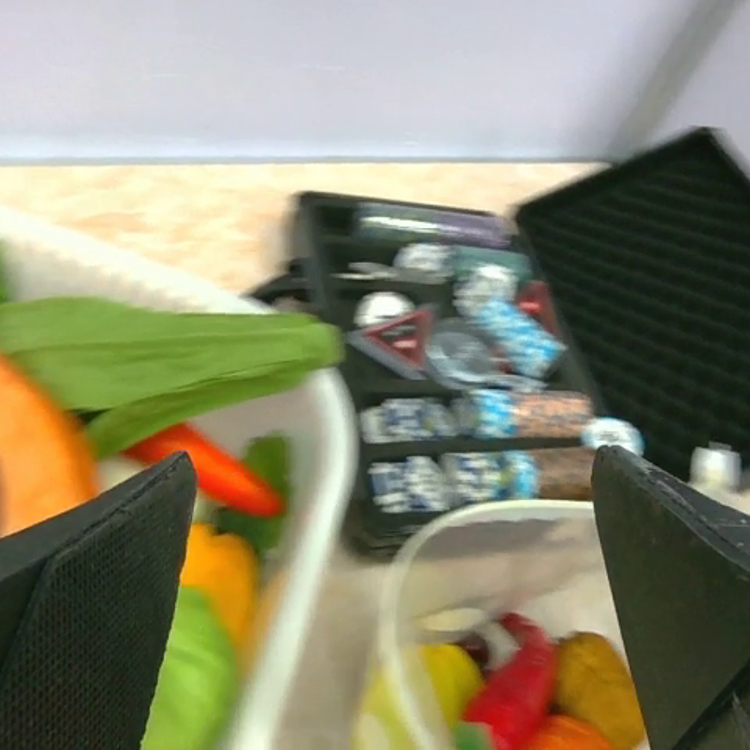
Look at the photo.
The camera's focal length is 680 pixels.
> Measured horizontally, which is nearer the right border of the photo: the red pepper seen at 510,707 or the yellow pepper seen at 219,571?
the red pepper
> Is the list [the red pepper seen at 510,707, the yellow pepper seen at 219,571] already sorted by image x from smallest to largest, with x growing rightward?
no
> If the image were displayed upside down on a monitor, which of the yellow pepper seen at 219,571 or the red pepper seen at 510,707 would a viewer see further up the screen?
the red pepper
